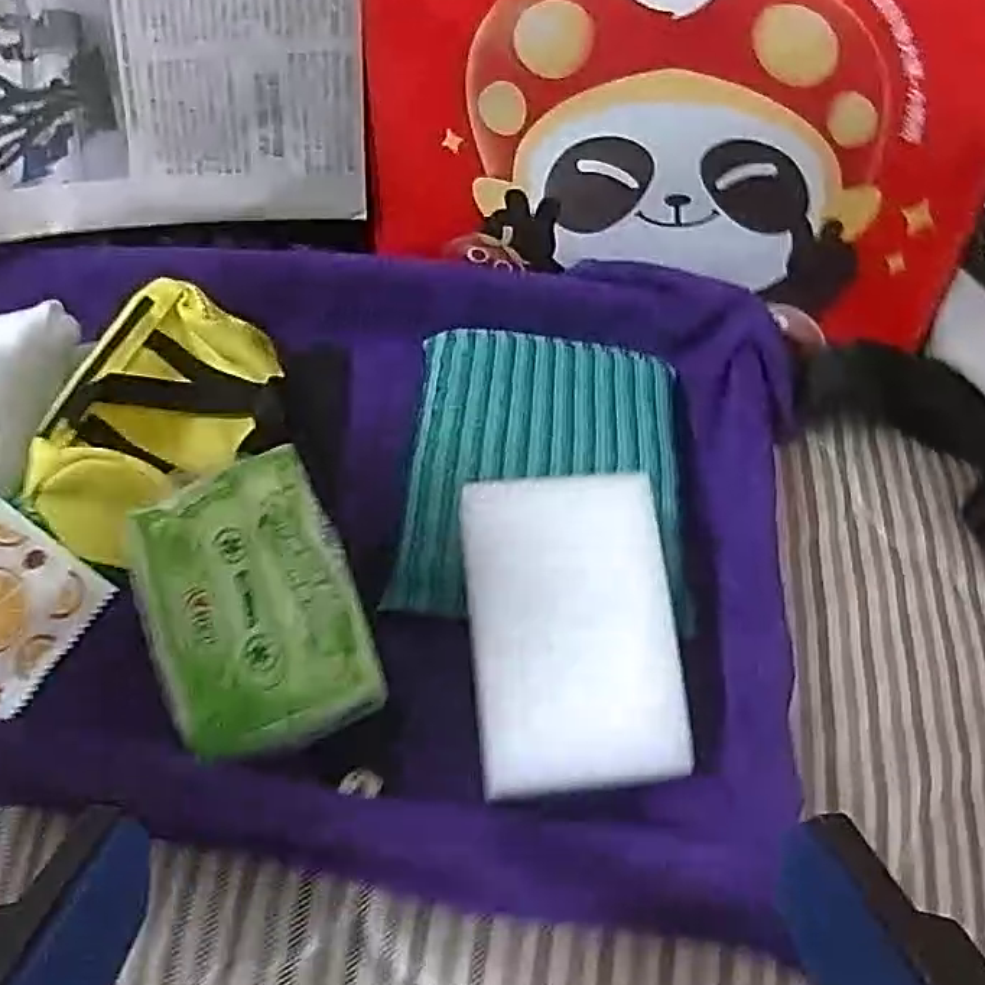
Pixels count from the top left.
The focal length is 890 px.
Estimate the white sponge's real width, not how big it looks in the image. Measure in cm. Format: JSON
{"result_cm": 5.1}
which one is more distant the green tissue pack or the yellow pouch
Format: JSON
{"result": "yellow pouch"}
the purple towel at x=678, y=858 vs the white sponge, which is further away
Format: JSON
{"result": "white sponge"}
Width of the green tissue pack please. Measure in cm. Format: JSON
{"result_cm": 5.7}
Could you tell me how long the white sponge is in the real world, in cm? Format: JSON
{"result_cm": 7.9}
